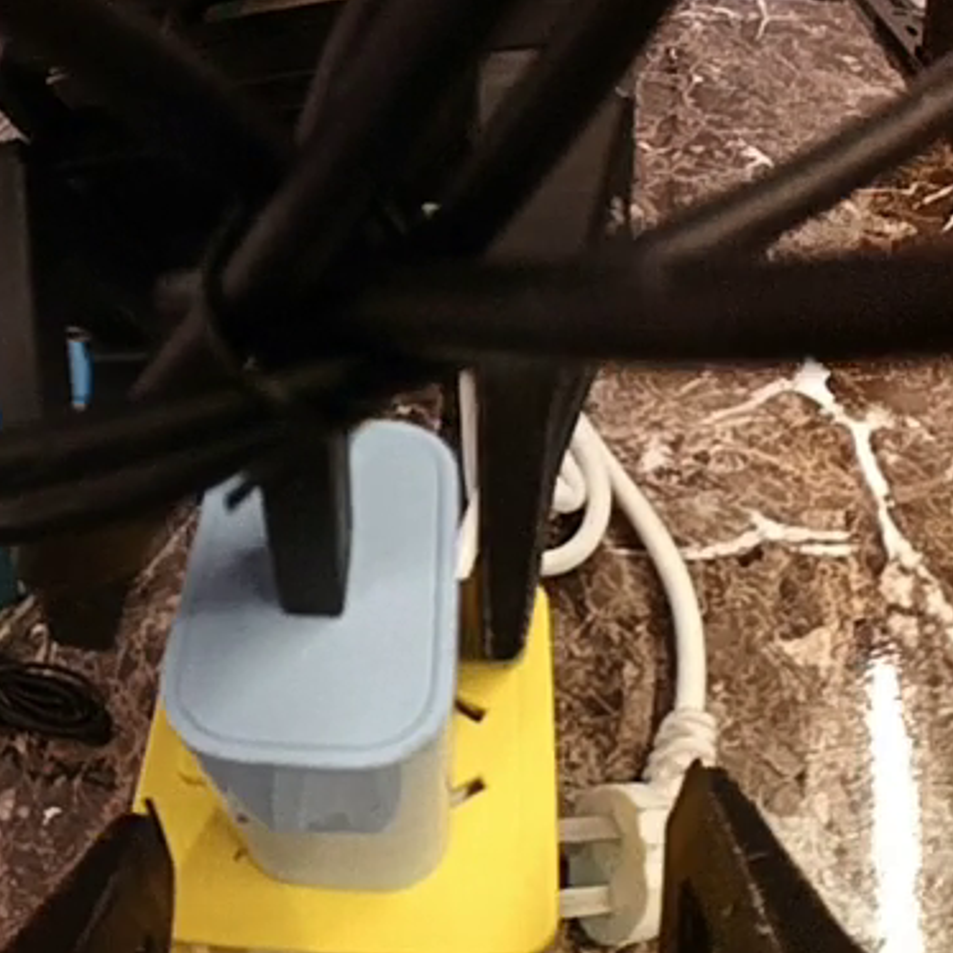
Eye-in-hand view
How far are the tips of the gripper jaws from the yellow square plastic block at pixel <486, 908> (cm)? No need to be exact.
Roughly 2 cm

